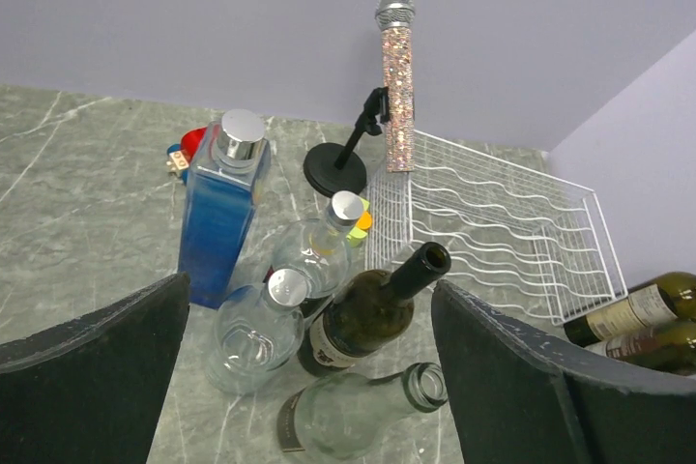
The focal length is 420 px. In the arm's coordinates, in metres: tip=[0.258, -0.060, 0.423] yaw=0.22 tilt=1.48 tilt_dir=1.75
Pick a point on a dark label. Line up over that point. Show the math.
Dark label: at (286, 432)
Going straight down, the gripper lands at: (198, 435)
Error right in the image ≈ 0.087 m
Error up in the image ≈ 0.001 m
Image right, in the arm's axes = (cos(yaw), sin(yaw)) = (cos(0.22), sin(0.22)) = (0.976, 0.218)
Image up, in the arm's axes = (-sin(yaw), cos(yaw)) = (-0.218, 0.976)
Move = error right * image right + error up * image up = 0.087 * (0.976, 0.218) + 0.001 * (-0.218, 0.976) = (0.085, 0.020) m
Goal = tip + move = (0.258, -0.060) + (0.085, 0.020) = (0.343, -0.040) m
Distance to move = sqrt(0.085^2 + 0.020^2) = 0.087 m
Lined up to begin with (within 0.02 m)? 0.087 >= 0.02, so no
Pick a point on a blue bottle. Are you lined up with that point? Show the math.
Blue bottle: at (232, 157)
Going straight down, the gripper lands at: (198, 435)
Error right in the image ≈ -0.030 m, ignoring height (the point only appears right of the landing spot because of the viewpoint)
Error up in the image ≈ 0.156 m
Image right, in the arm's axes = (cos(yaw), sin(yaw)) = (cos(0.22), sin(0.22)) = (0.976, 0.218)
Image up, in the arm's axes = (-sin(yaw), cos(yaw)) = (-0.218, 0.976)
Move = error right * image right + error up * image up = -0.030 * (0.976, 0.218) + 0.156 * (-0.218, 0.976) = (-0.063, 0.146) m
Goal = tip + move = (0.258, -0.060) + (-0.063, 0.146) = (0.195, 0.086) m
Distance to move = sqrt((-0.063)^2 + 0.146^2) = 0.159 m
Lined up (within 0.02 m)? 0.159 >= 0.02, so no
